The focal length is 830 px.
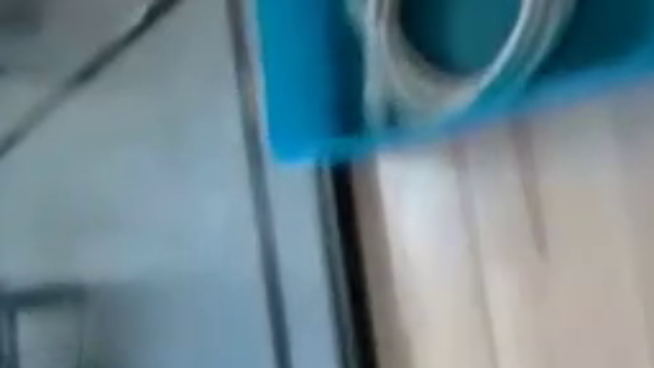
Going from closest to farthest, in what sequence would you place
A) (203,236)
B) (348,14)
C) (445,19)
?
(445,19), (348,14), (203,236)

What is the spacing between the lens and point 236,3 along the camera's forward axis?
2253 mm

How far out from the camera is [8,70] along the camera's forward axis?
366.3 cm

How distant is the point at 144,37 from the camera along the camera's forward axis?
266.8 cm

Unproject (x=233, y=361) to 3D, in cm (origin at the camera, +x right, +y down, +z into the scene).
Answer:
(-26.1, 49.5, 226.2)

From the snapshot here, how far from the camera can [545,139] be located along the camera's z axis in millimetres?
453

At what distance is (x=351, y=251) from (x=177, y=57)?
80.55 inches

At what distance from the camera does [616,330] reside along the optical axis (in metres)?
0.420

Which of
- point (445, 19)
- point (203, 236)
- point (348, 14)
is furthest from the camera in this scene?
point (203, 236)

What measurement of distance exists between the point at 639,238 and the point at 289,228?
167.9 centimetres

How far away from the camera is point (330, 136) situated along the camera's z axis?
1.773 feet

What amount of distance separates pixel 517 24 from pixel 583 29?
3.3cm

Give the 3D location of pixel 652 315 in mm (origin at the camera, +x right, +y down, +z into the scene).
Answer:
(149, 62, 405)

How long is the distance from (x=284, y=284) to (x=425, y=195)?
158.9 cm

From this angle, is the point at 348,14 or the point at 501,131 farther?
the point at 348,14

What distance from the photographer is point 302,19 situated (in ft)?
1.801

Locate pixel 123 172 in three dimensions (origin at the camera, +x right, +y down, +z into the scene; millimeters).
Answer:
(-699, -40, 2798)

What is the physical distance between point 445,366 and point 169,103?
2.151 m

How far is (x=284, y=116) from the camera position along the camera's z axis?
0.527 metres

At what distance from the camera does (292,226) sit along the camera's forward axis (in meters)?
2.062

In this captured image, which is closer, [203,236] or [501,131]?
[501,131]

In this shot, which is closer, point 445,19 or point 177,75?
point 445,19

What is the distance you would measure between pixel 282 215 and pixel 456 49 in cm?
161.5
